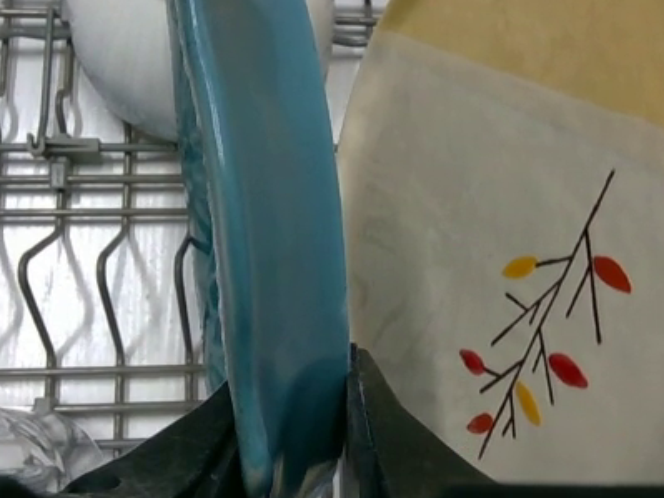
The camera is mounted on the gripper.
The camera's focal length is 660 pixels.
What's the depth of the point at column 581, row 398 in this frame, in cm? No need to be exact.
16

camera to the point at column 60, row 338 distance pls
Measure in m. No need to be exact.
0.28

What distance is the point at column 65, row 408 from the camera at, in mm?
272

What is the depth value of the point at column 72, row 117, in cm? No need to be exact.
31

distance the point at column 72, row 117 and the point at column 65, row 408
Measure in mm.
134

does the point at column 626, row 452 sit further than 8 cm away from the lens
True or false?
True

